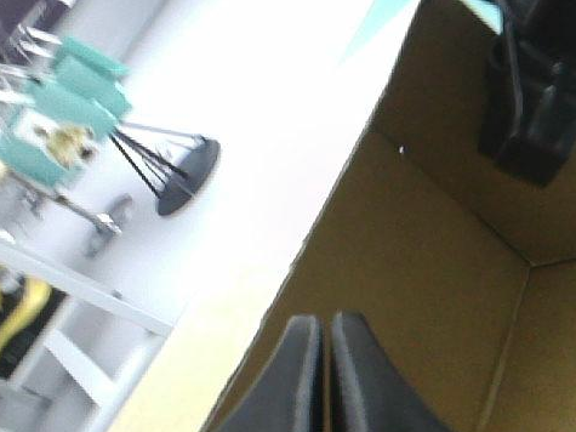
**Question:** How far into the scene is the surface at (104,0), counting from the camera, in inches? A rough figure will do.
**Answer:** Around 182 in.

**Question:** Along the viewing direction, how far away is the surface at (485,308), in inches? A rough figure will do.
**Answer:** Around 14 in.

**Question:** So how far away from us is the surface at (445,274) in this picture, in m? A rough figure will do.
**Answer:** Around 0.35 m.

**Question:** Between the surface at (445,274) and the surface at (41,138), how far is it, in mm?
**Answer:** Around 3026 mm.

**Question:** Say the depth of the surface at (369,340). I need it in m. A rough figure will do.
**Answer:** Around 0.10 m.

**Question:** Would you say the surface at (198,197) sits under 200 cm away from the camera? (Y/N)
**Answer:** N.

